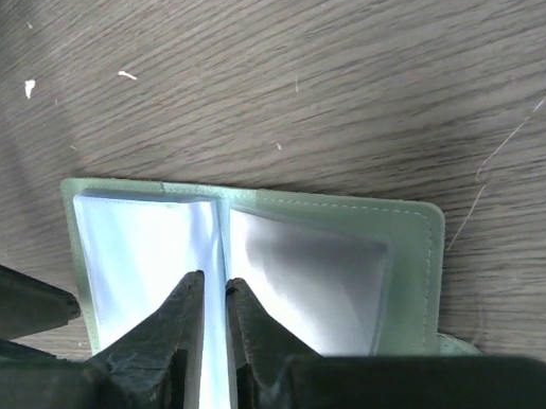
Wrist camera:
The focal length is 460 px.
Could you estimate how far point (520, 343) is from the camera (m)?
About 0.132 meters.
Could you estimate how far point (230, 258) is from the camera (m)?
About 0.167 meters.
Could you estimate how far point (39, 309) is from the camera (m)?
About 0.195 meters.
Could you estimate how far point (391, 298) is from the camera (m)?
About 0.144 meters.
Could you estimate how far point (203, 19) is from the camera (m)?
About 0.154 meters.
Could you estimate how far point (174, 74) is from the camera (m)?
About 0.165 meters.
